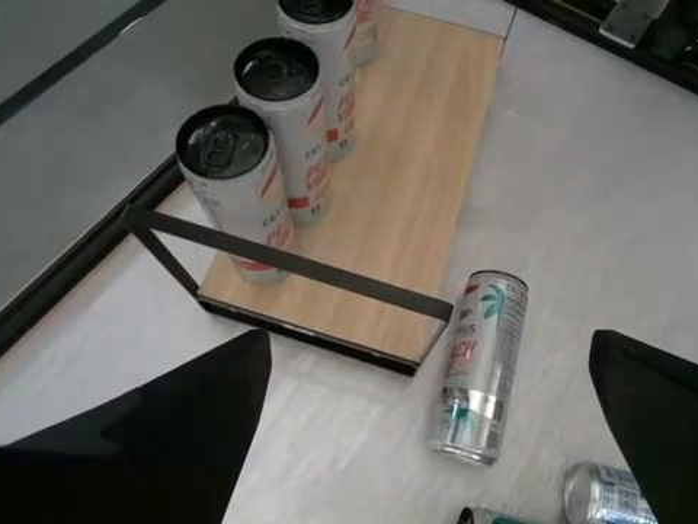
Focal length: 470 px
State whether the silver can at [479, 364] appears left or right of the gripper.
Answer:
Right.
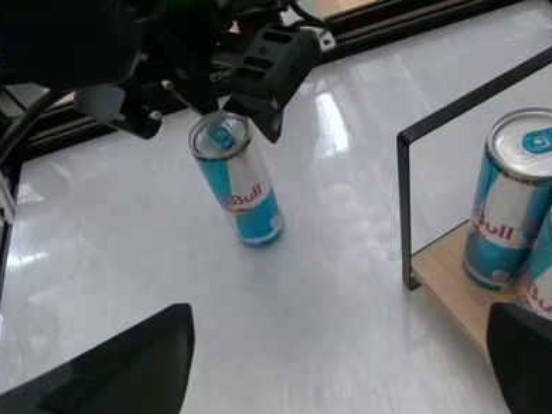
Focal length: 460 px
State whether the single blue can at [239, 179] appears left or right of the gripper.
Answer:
Left.
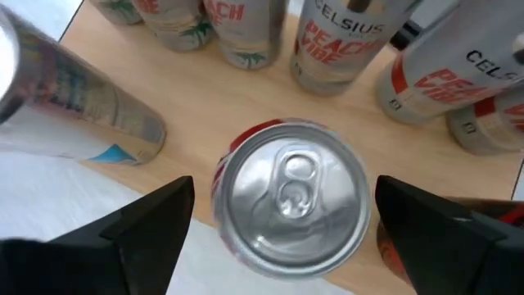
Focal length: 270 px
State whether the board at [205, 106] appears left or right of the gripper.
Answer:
Left.
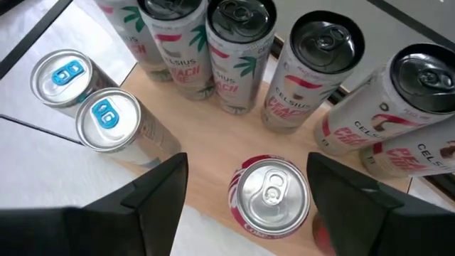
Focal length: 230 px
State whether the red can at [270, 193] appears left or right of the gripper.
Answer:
Right.
